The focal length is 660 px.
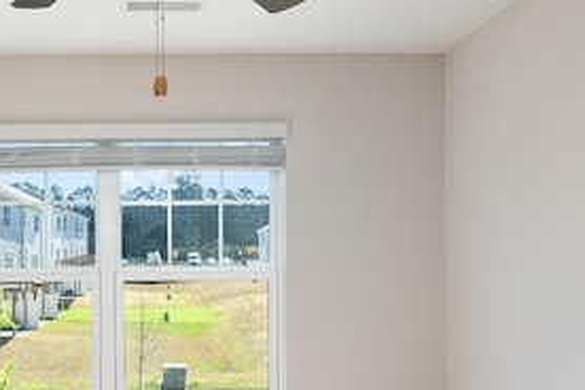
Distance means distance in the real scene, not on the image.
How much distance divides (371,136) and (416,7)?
764 mm

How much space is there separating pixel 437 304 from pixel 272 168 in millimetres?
1093

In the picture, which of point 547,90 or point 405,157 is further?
point 405,157

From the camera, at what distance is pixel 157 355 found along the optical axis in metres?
3.36

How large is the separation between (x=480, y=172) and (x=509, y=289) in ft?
1.87

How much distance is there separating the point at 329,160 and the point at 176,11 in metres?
1.13

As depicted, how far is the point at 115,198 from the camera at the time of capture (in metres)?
3.37

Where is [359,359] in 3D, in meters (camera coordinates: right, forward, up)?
(0.33, 3.43, -0.85)

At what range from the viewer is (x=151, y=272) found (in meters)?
3.38

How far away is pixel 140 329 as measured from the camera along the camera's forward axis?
11.0 feet

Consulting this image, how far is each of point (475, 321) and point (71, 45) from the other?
2.32m

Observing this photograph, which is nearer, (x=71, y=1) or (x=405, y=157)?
(x=71, y=1)

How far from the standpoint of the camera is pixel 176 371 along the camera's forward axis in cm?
338

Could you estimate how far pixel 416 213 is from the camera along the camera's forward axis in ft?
11.7

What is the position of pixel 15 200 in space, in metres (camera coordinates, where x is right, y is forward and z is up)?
(-1.45, 3.27, -0.02)

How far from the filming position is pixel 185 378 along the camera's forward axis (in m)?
3.38

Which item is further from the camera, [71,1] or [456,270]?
[456,270]

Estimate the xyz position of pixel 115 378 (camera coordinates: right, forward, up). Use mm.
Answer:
(-919, 3264, -954)

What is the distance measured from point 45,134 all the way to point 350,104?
1556 mm

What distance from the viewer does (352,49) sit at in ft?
11.4

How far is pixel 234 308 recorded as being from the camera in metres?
3.47
